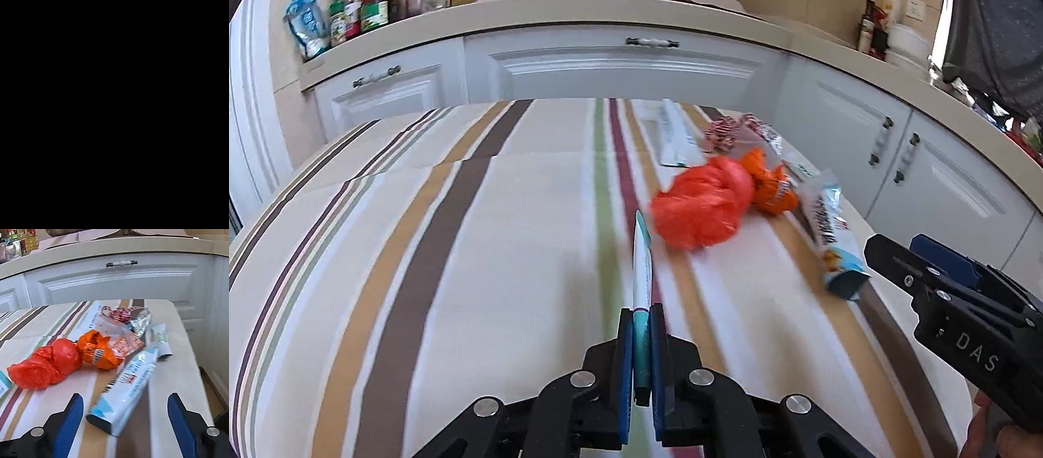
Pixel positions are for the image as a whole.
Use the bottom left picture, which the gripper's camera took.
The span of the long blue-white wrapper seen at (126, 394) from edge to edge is 3.0 centimetres.
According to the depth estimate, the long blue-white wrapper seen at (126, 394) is 15.4 centimetres from the camera.
